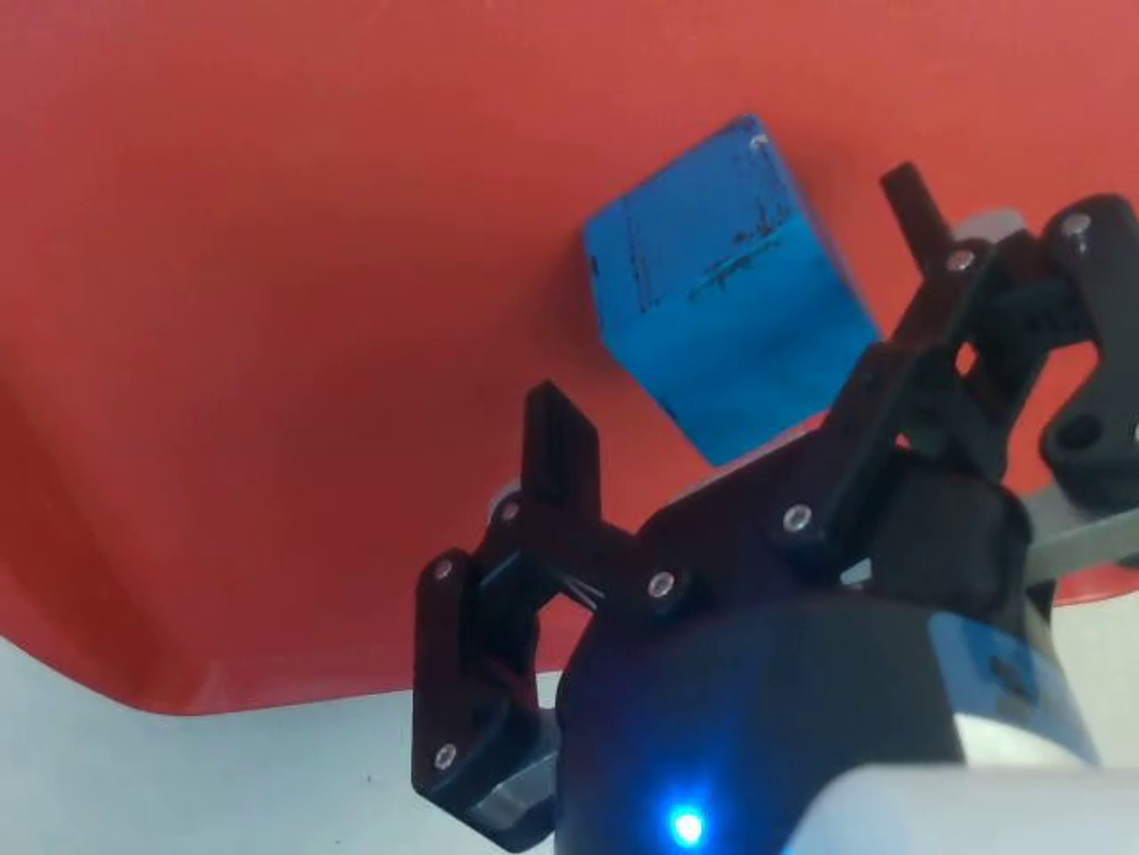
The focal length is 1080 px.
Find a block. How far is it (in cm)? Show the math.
Pixel: (728, 312)
Endpoints: (616, 360), (823, 240)
Span in pixels = sqrt((823 - 616)^2 + (360 - 240)^2) = 239 px
Actual span: about 4.8 cm
Distance from the camera = focal length * actual span / span in pixels = 1080 * 4.8 / 239 = 21.7 cm
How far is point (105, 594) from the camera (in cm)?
31.9
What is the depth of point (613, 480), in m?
0.32
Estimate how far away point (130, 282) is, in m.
0.27
